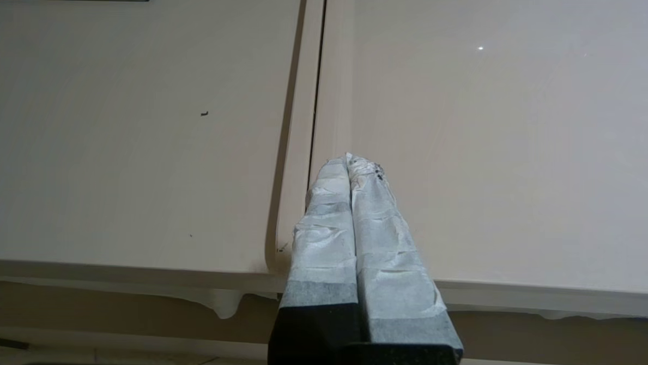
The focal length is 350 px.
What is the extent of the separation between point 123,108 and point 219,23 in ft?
0.391

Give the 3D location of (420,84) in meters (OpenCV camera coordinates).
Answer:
(0.077, -0.079, 0.282)

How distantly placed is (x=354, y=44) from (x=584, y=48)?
195 mm

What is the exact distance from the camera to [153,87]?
0.288 m

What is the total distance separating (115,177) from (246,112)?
10.5 centimetres

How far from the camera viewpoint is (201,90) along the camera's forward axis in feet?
0.934

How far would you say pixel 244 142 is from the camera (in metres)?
0.259

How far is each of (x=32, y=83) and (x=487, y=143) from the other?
372 millimetres

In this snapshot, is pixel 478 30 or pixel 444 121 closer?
pixel 444 121

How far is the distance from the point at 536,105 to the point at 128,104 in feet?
1.053

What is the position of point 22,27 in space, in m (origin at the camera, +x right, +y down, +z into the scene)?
(-0.287, -0.147, 0.326)

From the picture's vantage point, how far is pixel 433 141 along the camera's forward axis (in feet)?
0.838

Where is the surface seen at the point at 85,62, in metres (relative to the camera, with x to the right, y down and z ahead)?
(-0.210, -0.106, 0.303)

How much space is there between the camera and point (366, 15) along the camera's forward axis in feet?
1.063

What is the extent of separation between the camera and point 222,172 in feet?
0.809

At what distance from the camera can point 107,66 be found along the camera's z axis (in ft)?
0.987

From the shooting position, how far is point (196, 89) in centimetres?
28.5

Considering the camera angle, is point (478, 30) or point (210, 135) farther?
point (478, 30)

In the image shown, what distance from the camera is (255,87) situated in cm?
28.5

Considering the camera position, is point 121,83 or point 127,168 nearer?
point 127,168

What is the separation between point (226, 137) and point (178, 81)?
0.076m
